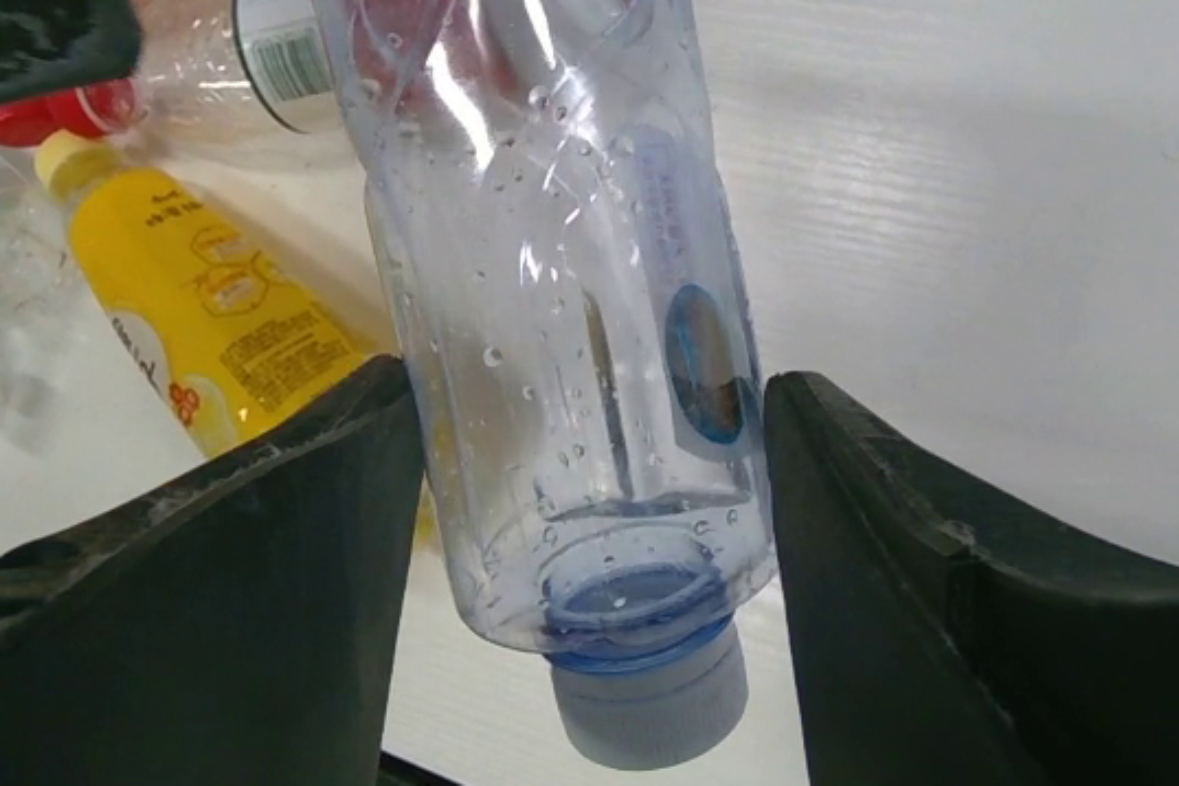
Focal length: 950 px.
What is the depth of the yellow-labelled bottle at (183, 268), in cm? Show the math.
True size ≈ 5.2 cm
Opposite edges: (113, 323), (234, 228)
Size in the image = √((234 - 113)² + (323 - 228)²) = 154 px
Depth = focal length × true size / size in the image = 950 × 5.2 / 154 = 32.1 cm
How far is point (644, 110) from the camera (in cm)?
12.3
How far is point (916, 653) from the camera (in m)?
0.08
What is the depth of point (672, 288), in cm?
12.5
